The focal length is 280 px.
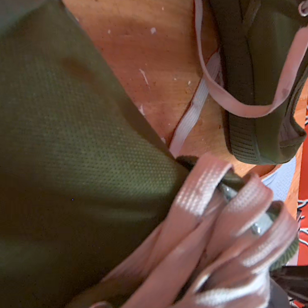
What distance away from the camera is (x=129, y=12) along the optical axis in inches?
6.22

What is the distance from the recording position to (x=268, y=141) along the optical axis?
0.740 ft

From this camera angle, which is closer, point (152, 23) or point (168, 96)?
point (152, 23)

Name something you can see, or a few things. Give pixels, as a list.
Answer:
- pale pink laces (216, 266)

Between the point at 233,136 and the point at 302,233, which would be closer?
the point at 233,136

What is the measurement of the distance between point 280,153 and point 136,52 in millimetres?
154

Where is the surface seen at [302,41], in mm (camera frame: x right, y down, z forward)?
(94, -67, 165)

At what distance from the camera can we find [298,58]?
16.2 centimetres

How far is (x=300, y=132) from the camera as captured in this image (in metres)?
0.257

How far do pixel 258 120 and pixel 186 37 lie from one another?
0.083 metres

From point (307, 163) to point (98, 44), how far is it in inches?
24.78

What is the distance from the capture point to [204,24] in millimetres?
210

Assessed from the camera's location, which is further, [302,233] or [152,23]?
[302,233]

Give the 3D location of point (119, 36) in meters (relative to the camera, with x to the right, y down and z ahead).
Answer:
(-0.017, -0.058, 0.155)

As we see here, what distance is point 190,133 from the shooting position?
218mm

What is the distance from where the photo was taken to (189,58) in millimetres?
204

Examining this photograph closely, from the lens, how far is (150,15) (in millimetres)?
170

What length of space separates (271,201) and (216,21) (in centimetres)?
16.2
